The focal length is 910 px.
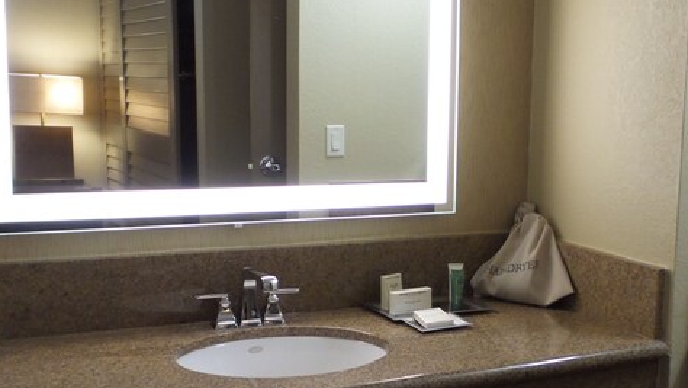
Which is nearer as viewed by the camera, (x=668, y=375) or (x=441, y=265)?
(x=668, y=375)

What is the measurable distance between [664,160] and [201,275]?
980 mm

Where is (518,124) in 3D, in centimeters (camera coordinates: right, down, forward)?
(43, -17, 222)

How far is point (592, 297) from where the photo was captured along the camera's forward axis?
1989 millimetres

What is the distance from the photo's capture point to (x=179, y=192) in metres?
1.95

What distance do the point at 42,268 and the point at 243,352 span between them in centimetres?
42

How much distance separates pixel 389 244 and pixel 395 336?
305 mm

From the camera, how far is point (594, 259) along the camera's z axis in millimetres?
1977

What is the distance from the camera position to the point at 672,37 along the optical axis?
68.7 inches

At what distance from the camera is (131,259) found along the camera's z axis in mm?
1878

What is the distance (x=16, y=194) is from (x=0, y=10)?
1.12 ft

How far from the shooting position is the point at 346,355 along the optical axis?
187 centimetres

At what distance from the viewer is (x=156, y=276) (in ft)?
6.23

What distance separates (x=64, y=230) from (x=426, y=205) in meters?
0.81

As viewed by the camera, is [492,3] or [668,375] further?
[492,3]

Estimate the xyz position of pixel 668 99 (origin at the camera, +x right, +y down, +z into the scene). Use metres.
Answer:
(0.64, -0.19, 1.76)

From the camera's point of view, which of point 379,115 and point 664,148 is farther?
point 379,115

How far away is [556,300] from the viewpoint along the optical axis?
205 centimetres

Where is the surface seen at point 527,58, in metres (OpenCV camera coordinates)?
(0.45, -0.33, 2.21)

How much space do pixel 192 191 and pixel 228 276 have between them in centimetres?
20

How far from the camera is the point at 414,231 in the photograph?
2.15m
